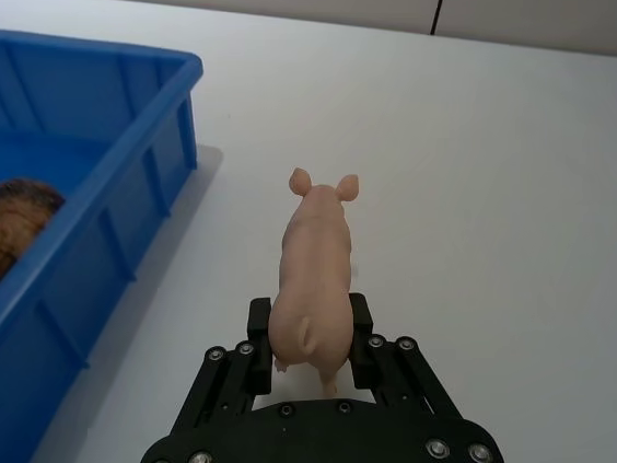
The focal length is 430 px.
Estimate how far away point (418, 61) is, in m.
0.422
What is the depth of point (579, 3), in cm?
43.0
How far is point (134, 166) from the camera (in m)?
0.192
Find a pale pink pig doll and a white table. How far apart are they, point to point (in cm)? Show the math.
Pale pink pig doll: at (314, 255), depth: about 16.4 cm
White table: at (516, 157), depth: about 32.2 cm
Gap in the image plane: about 16.7 cm
Depth gap = 32.2 - 16.4 = 15.8 cm
Total distance = sqrt(gap in the image plane^2 + depth gap^2) = sqrt(16.7^2 + 15.8^2) = 23.0 cm
